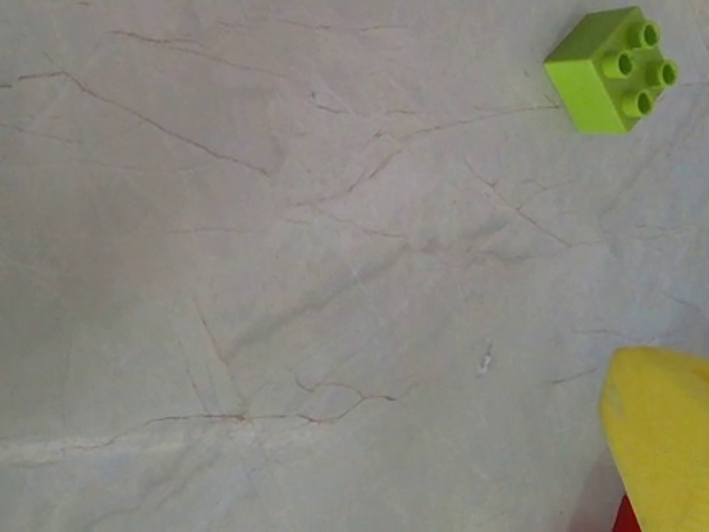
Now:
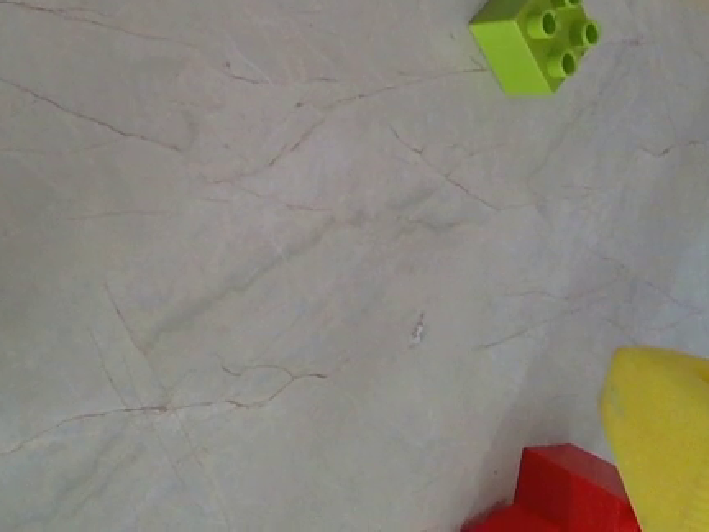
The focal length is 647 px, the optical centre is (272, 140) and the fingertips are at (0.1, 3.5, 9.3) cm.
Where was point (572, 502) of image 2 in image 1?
out of view
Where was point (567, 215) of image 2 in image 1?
[639, 255]
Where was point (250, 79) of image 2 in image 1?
[333, 109]
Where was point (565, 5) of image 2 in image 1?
[641, 46]
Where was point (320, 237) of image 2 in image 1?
[394, 262]
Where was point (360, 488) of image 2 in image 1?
[424, 514]
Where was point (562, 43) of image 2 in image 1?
[637, 83]
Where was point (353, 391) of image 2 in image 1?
[421, 416]
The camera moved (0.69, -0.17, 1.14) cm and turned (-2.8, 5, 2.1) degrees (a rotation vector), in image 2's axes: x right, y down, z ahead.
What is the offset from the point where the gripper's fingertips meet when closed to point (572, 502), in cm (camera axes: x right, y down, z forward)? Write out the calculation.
Match in image 1: out of view, so can't triangulate
Estimated depth ≈ 22.6 cm
Right of the camera ≈ 10.6 cm
Down from the camera ≈ 12.8 cm
Offset = (right, down, depth) - fingertips = (10.6, 12.8, 22.6) - (0.1, 3.5, 9.3) = (10.5, 9.3, 13.3) cm
Between the fingers? no
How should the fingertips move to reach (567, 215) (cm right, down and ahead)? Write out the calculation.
Match in image 1: (639, 255)
Lens distortion: small
With the camera's turn undone = (639, 255) rotated by (2.8, -5, -2.1) degrees = (569, 207)
Disparity in y = 207 - 215 = -8 px, too small to triangulate
Estimated depth ≈ 25.1 cm
Right of the camera = (x - centre x) · depth / focal length = (567 - 272) · 25.1 / 647 = 11.4 cm
Down from the camera = (y - centre y) · depth / focal length = (215 - 140) · 25.1 / 647 = 2.9 cm
Offset = (right, down, depth) - fingertips = (11.4, 2.9, 25.1) - (0.1, 3.5, 9.3) = (11.3, -0.6, 15.8) cm
Between the fingers? no
